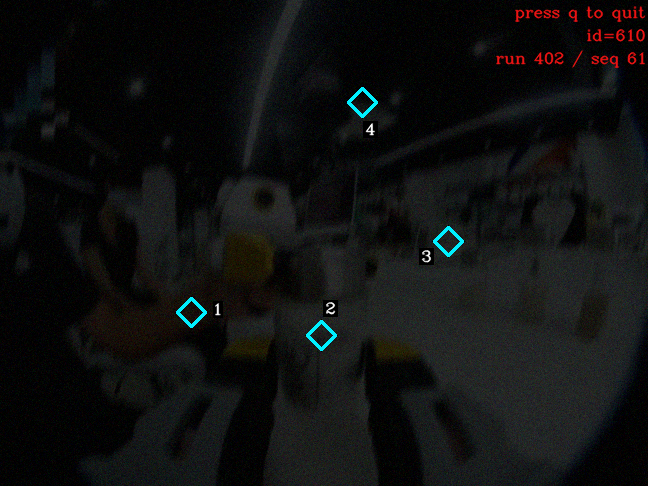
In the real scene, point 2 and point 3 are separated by 353.3 cm, point to point.
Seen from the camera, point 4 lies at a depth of 257.0 cm.
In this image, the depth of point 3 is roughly 299.6 cm.
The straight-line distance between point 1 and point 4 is 324.4 cm.
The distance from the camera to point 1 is 21.5 cm.
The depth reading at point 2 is 8.5 cm.
